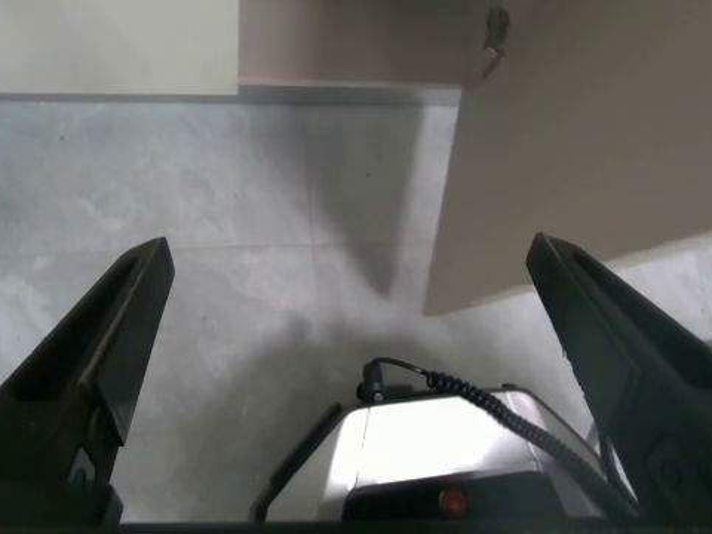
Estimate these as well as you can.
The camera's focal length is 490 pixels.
- Is it the spot at pixel (353, 196) or the spot at pixel (71, 214) that's farther from the camera?
- The spot at pixel (353, 196)
- How far is the spot at pixel (508, 333) from me, looking through this camera?
- 0.892 m
- What is the Euclidean distance between the spot at pixel (249, 223) and the spot at pixel (160, 212)?
- 0.146 m
- Distance of the spot at pixel (249, 223) from the lens?
- 0.806 m
- Of the spot at pixel (427, 129) and the spot at pixel (160, 212), which one is farther from the camera?
- The spot at pixel (427, 129)
- Let me know the depth of the spot at pixel (306, 413).
- 0.781 m
- distance the spot at pixel (71, 214) and the spot at pixel (427, 129)
- 0.636 m
